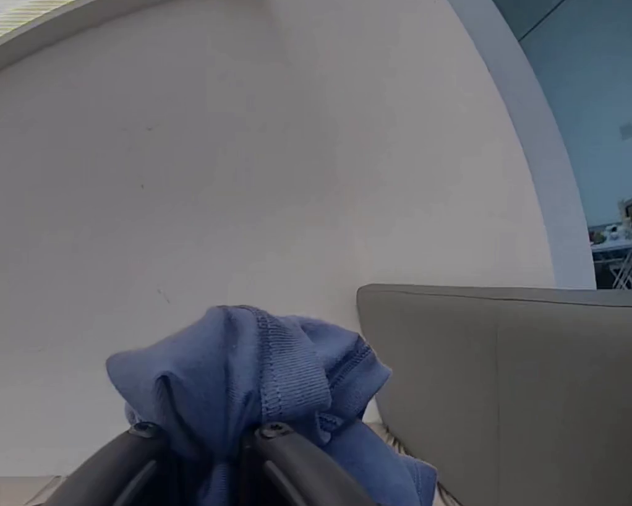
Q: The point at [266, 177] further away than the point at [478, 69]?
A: yes
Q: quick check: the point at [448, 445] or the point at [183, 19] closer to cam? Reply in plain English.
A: Comparing the point at [448, 445] with the point at [183, 19], the nearer to the camera is the point at [448, 445].
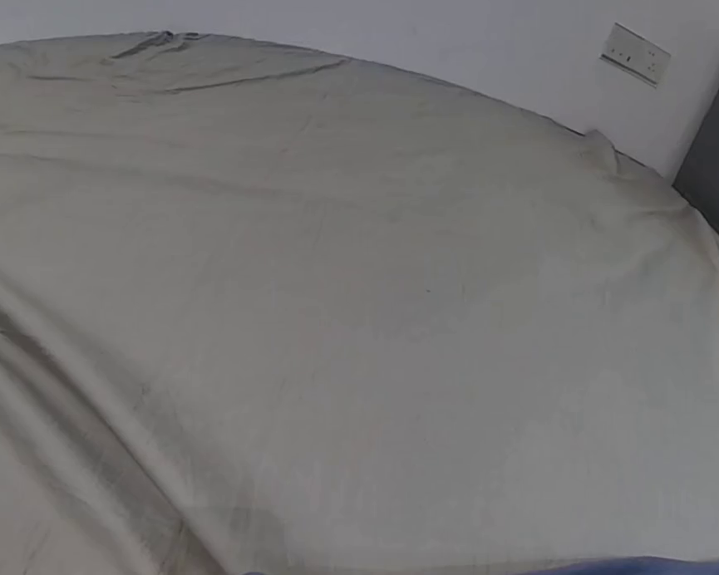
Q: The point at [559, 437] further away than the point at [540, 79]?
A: no
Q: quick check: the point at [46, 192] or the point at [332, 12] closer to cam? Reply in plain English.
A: Comparing the point at [46, 192] with the point at [332, 12], the nearer to the camera is the point at [46, 192].
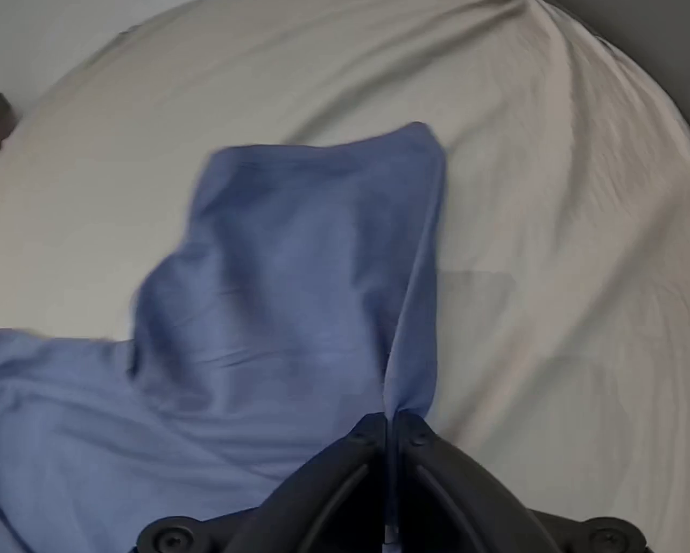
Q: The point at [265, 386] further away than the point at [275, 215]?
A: no
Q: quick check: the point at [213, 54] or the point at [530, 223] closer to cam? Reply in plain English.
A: Comparing the point at [213, 54] with the point at [530, 223], the nearer to the camera is the point at [530, 223].
